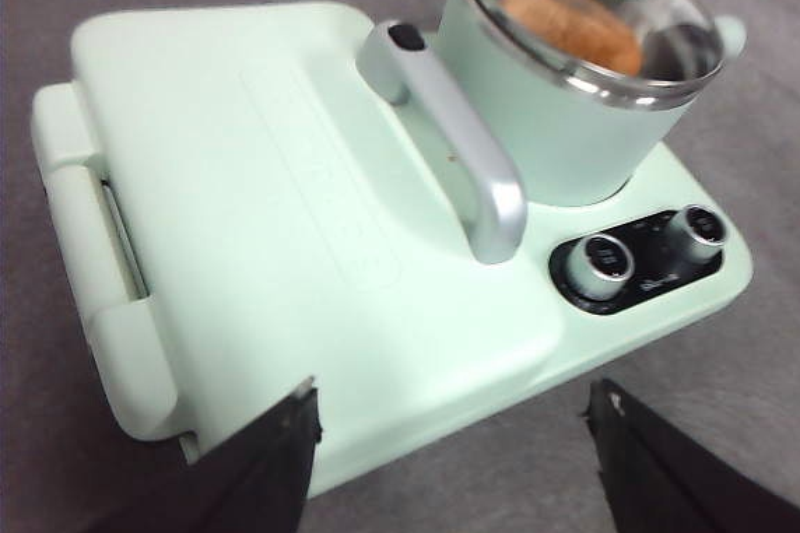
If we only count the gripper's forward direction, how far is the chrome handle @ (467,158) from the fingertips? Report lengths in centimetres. About 18.2 centimetres.
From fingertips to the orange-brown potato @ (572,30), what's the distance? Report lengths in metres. About 0.289 metres.
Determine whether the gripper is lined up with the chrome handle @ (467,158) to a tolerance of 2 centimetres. Yes.
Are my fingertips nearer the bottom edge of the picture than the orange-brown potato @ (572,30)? Yes.
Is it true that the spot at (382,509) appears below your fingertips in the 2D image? Yes.
